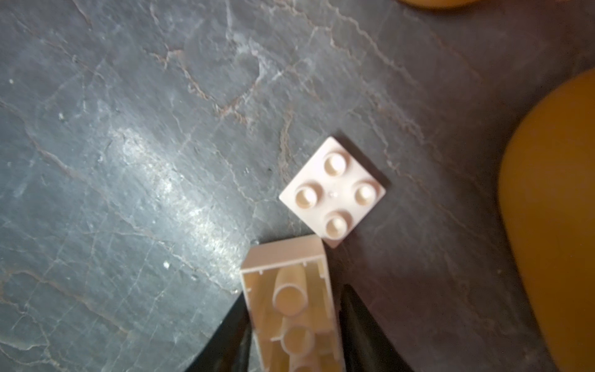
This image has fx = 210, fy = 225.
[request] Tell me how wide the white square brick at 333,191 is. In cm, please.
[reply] 3.2 centimetres
